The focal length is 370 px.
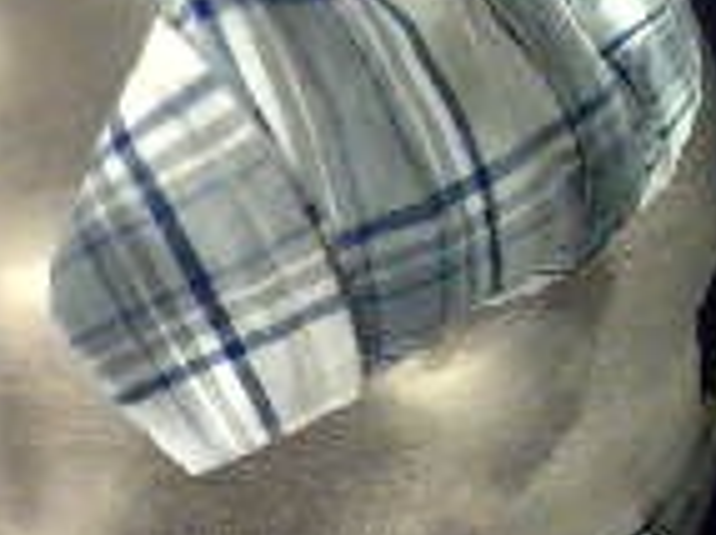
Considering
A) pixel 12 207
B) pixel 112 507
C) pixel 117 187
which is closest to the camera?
pixel 117 187

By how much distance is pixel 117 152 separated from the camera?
42 millimetres

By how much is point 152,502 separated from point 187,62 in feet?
0.488

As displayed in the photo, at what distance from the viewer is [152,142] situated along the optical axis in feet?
0.148

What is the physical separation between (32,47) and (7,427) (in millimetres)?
148

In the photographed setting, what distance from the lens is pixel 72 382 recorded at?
0.325 ft

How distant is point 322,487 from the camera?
134mm

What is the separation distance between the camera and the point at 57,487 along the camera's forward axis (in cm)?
10.6

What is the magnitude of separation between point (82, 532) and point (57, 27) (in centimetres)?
20.5

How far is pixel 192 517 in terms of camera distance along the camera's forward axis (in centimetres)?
12.4

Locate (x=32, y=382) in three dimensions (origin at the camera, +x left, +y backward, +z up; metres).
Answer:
(0.106, -0.094, -0.045)

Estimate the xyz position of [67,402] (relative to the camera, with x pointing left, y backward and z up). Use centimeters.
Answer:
(9.3, -10.0, -5.1)

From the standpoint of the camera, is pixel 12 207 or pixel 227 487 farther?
pixel 227 487

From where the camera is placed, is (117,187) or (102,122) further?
(102,122)

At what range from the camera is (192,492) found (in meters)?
0.121

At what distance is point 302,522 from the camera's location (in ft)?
0.447

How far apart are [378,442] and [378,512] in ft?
0.114

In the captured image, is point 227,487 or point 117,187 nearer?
point 117,187

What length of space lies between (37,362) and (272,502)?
102 mm

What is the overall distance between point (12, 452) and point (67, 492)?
0.030 m

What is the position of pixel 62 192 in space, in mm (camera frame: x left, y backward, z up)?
(82, -86, 24)

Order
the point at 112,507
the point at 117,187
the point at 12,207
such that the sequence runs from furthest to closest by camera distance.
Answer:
the point at 112,507, the point at 12,207, the point at 117,187

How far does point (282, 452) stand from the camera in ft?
0.411
